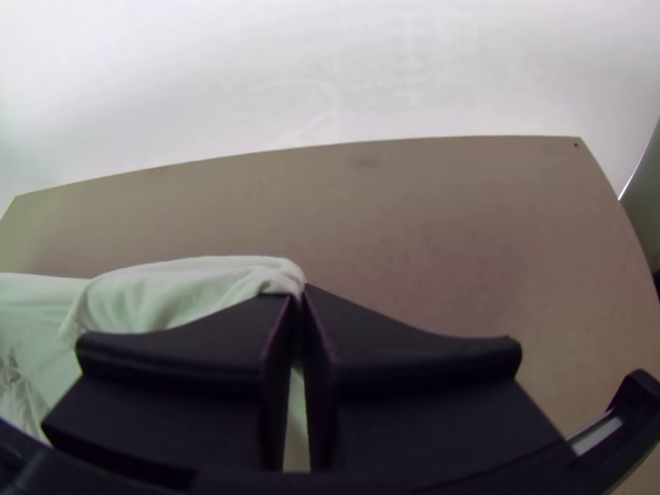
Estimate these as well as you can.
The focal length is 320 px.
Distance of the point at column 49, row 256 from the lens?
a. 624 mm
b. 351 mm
b.

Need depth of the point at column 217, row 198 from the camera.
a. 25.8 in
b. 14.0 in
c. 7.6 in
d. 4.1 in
b.

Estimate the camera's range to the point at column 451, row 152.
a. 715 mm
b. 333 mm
b.

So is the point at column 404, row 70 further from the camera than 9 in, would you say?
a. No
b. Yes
b.

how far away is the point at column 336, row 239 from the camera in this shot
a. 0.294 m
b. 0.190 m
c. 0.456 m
a.

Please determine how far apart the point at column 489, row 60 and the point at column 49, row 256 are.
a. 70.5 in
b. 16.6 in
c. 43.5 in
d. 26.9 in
d.

